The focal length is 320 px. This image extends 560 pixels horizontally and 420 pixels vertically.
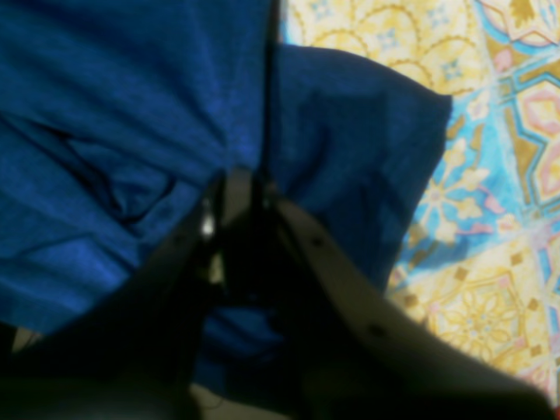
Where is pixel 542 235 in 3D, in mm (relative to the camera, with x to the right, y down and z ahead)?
(158, 16, 211)

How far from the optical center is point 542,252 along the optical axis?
214 mm

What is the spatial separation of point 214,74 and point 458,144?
0.141 metres

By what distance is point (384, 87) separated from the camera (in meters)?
0.155

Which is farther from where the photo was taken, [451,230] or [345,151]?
[451,230]

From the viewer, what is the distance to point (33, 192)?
131 mm

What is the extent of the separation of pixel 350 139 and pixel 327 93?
24 mm

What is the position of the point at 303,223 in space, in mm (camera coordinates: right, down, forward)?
(6, 4, 89)

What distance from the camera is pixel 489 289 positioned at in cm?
21.4

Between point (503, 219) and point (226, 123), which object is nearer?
point (226, 123)

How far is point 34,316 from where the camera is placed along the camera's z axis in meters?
0.145

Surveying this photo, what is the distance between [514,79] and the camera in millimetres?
189

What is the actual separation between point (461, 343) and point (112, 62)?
0.254 meters

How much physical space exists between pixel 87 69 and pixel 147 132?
35mm

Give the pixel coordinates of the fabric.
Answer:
(246, 146)

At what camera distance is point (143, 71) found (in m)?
0.129

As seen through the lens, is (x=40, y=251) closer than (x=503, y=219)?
Yes

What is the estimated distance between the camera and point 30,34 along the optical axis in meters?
0.119
